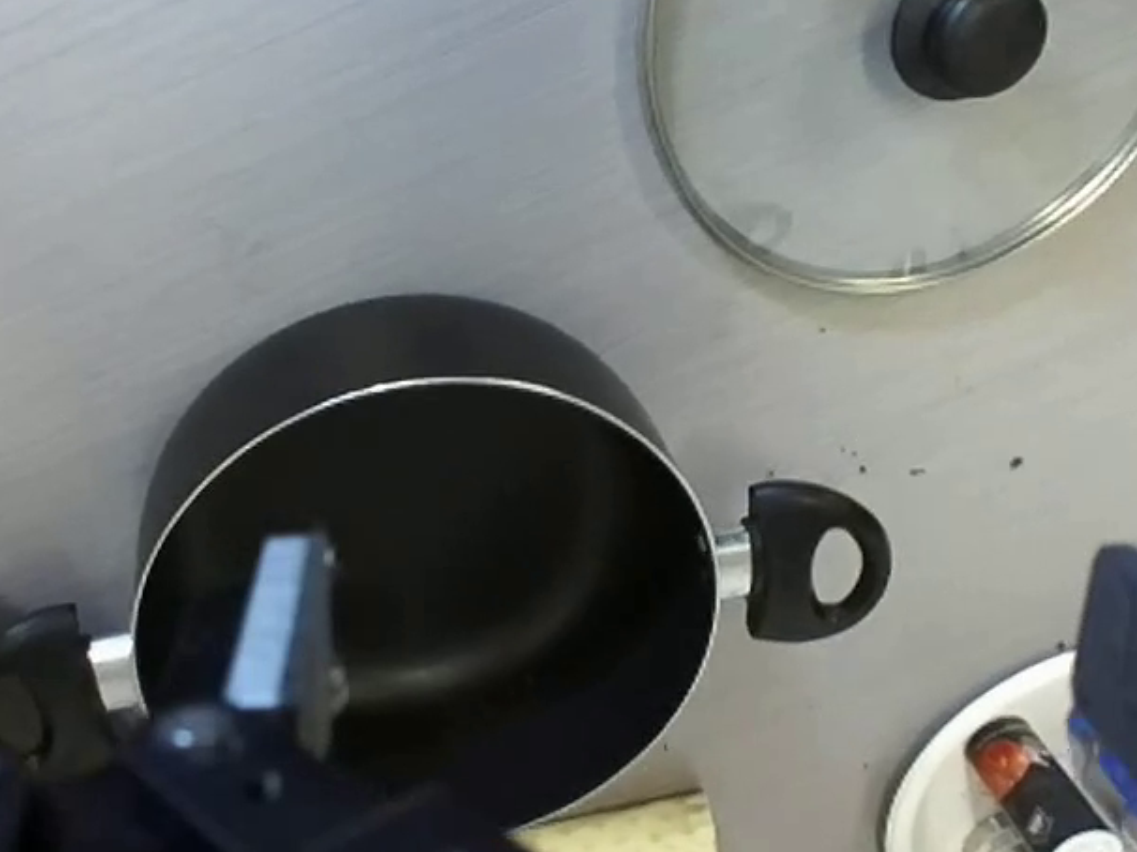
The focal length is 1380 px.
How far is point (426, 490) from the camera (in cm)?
65.2
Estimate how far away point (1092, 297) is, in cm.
66.5
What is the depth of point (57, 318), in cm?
59.1
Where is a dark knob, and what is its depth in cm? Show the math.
Location: (969, 32)
Edges: (894, 24), (1046, 24)
Span in pixels = 1046 - 894 = 152 px
Actual span ≈ 5.9 cm
Distance = focal length · actual span / span in pixels = 1380 · 5.9 / 152 = 53.6 cm
